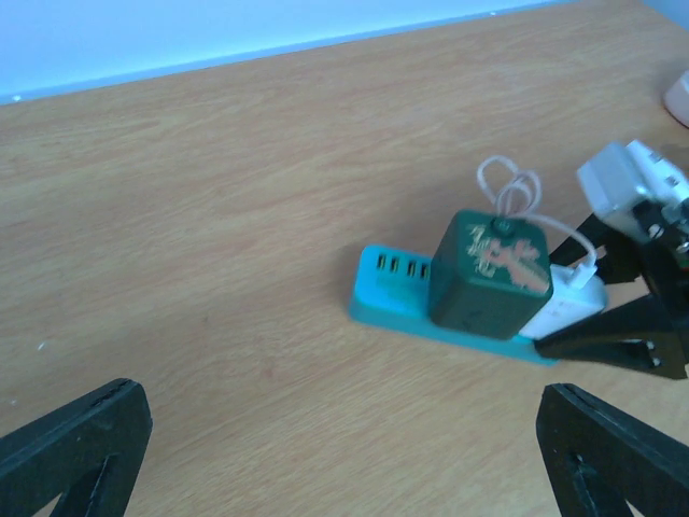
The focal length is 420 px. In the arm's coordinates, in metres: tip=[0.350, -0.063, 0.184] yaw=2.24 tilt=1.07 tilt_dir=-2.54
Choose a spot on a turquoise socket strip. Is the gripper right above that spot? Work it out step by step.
Turquoise socket strip: pixel (391, 285)
Going straight down, the gripper lands at: (302, 492)
Offset right in the picture ≈ 0.050 m
Offset up in the picture ≈ 0.121 m
Picture right, in the arm's axes = (cos(yaw), sin(yaw)) = (cos(2.24), sin(2.24)) = (-0.620, 0.784)
Picture up, in the arm's axes = (-sin(yaw), cos(yaw)) = (-0.784, -0.620)
Move = offset right · picture right + offset up · picture up = 0.050 · (-0.620, 0.784) + 0.121 · (-0.784, -0.620) = (-0.126, -0.036) m
New position = tip + move = (0.350, -0.063) + (-0.126, -0.036) = (0.224, -0.099) m
Length of the move = √((-0.126)² + (-0.036)²) = 0.131 m
Lined up (within 0.02 m)? 0.131 ≥ 0.02, so no
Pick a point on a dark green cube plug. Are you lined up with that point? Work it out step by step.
Dark green cube plug: pixel (491, 280)
Going straight down, the gripper lands at: (302, 492)
Offset right in the picture ≈ 0.089 m
Offset up in the picture ≈ 0.093 m
Picture right, in the arm's axes = (cos(yaw), sin(yaw)) = (cos(2.24), sin(2.24)) = (-0.620, 0.784)
Picture up, in the arm's axes = (-sin(yaw), cos(yaw)) = (-0.784, -0.620)
Move = offset right · picture right + offset up · picture up = 0.089 · (-0.620, 0.784) + 0.093 · (-0.784, -0.620) = (-0.128, 0.012) m
New position = tip + move = (0.350, -0.063) + (-0.128, 0.012) = (0.222, -0.051) m
Length of the move = √((-0.128)² + 0.012²) = 0.129 m
Lined up (within 0.02 m)? 0.129 ≥ 0.02, so no
